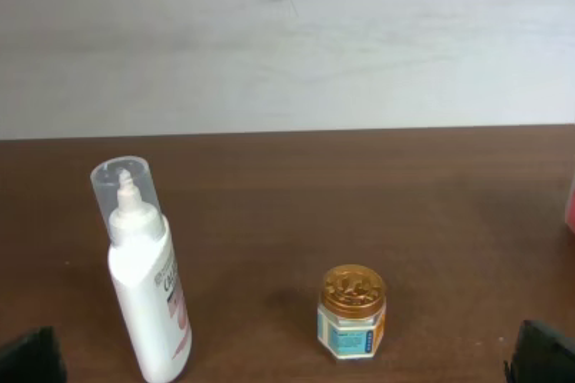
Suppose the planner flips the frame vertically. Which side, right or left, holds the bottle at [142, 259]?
Left
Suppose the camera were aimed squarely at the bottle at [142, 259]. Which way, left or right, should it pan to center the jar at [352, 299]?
Right
